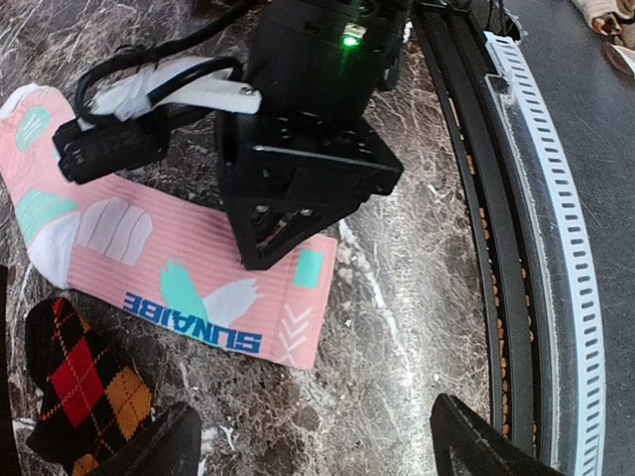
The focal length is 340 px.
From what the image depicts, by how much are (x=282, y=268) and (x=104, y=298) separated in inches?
4.89

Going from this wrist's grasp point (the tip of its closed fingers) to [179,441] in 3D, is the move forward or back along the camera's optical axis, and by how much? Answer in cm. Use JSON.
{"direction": "back", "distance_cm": 1.7}

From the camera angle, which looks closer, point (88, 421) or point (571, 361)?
point (88, 421)

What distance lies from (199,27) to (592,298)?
43.5cm

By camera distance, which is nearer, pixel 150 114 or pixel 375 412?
pixel 150 114

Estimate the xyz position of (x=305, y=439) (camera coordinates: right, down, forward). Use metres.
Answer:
(-0.003, 0.126, 0.189)

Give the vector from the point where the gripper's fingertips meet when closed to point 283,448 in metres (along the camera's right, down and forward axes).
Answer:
(-0.019, 0.078, 0.095)

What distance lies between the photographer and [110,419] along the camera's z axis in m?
0.171

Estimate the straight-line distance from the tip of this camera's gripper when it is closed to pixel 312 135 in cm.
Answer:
9.9

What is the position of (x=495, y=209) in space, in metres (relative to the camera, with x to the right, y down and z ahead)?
(0.144, -0.023, 0.236)

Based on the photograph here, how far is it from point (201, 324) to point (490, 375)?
7.84 inches

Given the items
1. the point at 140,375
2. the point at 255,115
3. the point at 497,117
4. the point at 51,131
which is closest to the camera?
the point at 255,115

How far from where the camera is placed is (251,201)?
13.5cm

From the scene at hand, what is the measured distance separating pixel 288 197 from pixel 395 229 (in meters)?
0.118

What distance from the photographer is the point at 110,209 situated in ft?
0.699

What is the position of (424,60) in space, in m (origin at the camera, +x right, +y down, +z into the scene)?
(0.106, -0.165, 0.273)

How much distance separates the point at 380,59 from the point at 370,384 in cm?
18.1

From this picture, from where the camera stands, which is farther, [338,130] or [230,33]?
[230,33]

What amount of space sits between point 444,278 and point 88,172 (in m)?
0.218

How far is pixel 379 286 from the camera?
8.56 inches

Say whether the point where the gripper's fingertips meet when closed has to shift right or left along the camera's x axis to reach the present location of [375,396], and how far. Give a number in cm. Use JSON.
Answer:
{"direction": "right", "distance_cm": 4.0}

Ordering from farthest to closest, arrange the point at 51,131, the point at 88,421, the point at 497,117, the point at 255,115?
the point at 497,117, the point at 51,131, the point at 88,421, the point at 255,115

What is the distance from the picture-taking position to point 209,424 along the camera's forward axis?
189mm

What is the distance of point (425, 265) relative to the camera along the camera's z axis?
0.222 m

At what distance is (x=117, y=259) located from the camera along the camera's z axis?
205 millimetres

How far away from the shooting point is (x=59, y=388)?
152mm

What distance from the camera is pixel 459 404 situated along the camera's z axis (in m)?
0.081
